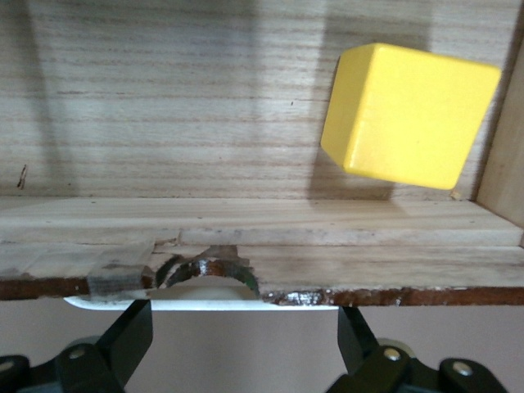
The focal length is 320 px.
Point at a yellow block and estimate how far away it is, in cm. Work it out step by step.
Pixel: (406, 110)
Opposite edges: (395, 181), (422, 51)
Apparent size = sqrt((422 - 395)**2 + (181 - 51)**2) = 133 px
True size ~ 4.9 cm
Distance = focal length * true size / apparent size = 320 * 4.9 / 133 = 11.8 cm
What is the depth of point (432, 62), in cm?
11.5
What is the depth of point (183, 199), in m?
0.180
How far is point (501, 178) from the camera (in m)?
0.167
